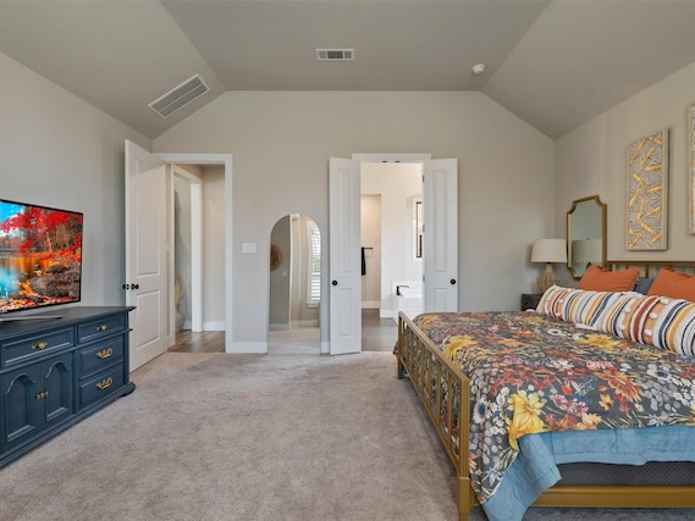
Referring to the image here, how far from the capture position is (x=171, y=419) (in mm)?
2582

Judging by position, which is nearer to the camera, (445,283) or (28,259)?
(28,259)

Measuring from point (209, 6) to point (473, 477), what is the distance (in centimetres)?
369

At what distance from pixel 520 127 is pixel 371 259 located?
3.69 meters

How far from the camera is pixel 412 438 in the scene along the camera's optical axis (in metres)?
2.24

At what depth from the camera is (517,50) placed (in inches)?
131

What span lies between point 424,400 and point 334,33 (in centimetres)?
321

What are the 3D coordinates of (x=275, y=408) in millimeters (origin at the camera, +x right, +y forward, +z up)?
(-554, 2740, -1144)

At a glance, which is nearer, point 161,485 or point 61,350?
point 161,485

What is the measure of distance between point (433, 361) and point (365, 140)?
3.09m

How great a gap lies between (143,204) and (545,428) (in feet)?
13.3

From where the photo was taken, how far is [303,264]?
4.50m

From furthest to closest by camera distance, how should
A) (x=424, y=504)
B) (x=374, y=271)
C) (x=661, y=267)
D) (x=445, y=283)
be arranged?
(x=374, y=271) > (x=445, y=283) > (x=661, y=267) > (x=424, y=504)

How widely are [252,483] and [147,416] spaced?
126 centimetres

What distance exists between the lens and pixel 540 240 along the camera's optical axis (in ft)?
13.2

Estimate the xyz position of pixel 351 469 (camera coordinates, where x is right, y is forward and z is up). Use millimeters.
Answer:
(23, 1935, -1148)

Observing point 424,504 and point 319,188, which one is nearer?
point 424,504

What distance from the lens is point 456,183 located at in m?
4.20

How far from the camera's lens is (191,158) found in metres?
4.36

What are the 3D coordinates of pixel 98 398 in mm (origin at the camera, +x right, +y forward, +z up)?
(-1885, 2718, -1047)

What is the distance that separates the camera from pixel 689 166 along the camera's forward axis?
258 centimetres

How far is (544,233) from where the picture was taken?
4379 mm

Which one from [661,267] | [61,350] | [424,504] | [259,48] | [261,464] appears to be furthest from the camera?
[259,48]
